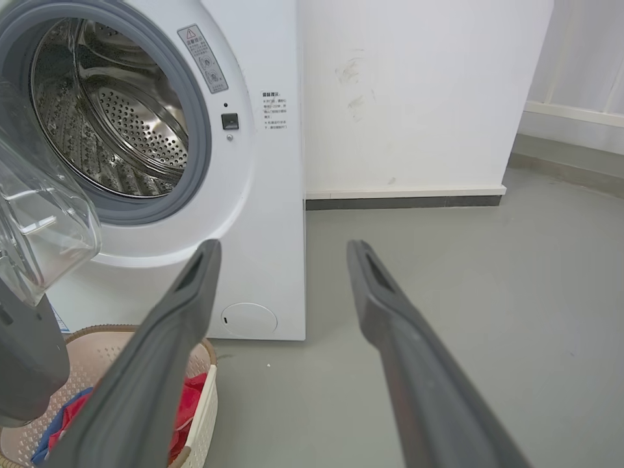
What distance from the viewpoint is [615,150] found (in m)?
1.403

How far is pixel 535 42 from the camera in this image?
913 millimetres

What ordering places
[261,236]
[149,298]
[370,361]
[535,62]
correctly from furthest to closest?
[535,62], [370,361], [149,298], [261,236]

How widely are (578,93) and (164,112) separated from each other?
1.553 meters

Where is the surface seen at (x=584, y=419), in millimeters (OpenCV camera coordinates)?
(472, 323, 585)

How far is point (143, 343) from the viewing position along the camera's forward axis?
0.069 m

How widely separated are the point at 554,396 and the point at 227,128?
2.434 feet

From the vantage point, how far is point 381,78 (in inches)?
37.02

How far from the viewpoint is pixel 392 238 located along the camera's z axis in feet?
3.417

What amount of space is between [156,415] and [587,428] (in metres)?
0.773

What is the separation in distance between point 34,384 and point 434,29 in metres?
1.079

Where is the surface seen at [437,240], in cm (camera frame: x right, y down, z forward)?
(37.9, 1.9, 102.8)

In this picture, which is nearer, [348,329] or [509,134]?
[348,329]

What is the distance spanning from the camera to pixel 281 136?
1.398 ft

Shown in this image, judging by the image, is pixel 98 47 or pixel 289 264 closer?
pixel 289 264

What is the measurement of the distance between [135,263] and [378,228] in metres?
0.756

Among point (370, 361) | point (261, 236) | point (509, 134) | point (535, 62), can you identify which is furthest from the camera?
point (509, 134)

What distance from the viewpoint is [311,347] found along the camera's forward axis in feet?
2.324

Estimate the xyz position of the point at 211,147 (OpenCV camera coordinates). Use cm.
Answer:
(-14.8, -12.7, 45.7)

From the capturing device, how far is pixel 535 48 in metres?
0.920

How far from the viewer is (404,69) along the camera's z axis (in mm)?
930

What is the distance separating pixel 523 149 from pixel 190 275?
1.706 m

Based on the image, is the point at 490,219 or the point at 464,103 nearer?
the point at 464,103
